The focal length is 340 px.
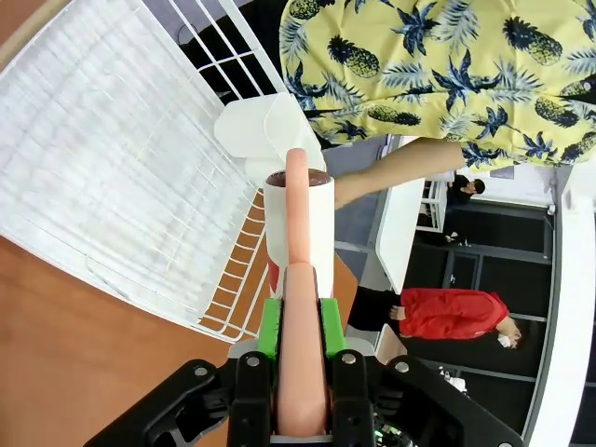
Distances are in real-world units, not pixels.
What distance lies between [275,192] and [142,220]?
0.301 metres

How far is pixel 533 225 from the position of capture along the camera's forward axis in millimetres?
4533

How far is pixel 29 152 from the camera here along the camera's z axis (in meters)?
0.261

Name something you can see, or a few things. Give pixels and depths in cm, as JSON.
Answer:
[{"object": "lint roller", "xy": [298, 219], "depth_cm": 15.4}]

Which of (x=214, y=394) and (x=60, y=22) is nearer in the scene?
(x=214, y=394)

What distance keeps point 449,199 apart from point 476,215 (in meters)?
0.545

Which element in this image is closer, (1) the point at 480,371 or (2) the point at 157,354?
(2) the point at 157,354

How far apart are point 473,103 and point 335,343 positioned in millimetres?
545

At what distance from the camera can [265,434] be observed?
7.3 centimetres

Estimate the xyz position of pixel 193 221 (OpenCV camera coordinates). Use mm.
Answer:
(-154, -11, 484)

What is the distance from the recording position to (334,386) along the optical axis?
0.297ft

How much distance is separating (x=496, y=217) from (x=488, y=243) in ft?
1.699

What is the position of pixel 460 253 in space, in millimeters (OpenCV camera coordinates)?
(2596, 401, 4952)

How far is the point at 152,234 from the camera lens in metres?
0.421

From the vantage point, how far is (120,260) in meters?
0.380

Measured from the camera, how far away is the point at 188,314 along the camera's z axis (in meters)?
0.491

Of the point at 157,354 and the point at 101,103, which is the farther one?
the point at 157,354

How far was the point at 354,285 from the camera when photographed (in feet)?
3.719
